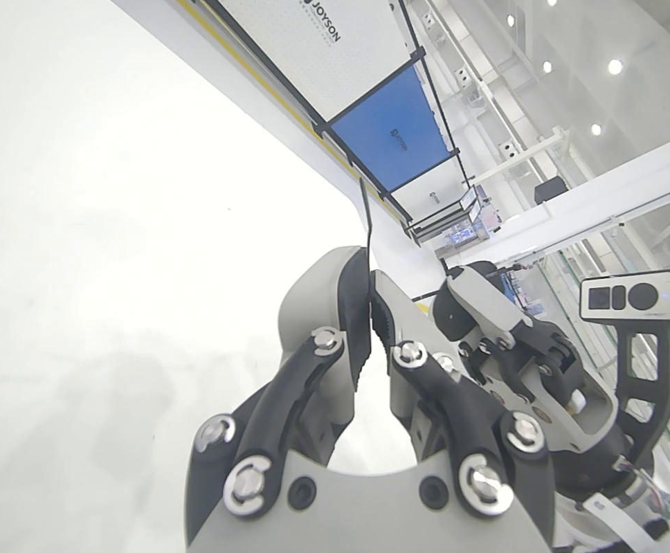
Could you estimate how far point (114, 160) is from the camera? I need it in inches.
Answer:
10.8 in
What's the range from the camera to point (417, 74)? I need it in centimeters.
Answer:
233.9 cm
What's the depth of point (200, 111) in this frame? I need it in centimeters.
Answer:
40.2 cm
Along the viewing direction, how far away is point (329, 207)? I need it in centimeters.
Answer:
62.9 cm
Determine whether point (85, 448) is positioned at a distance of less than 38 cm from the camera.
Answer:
Yes
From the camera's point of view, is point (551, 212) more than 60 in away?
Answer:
Yes
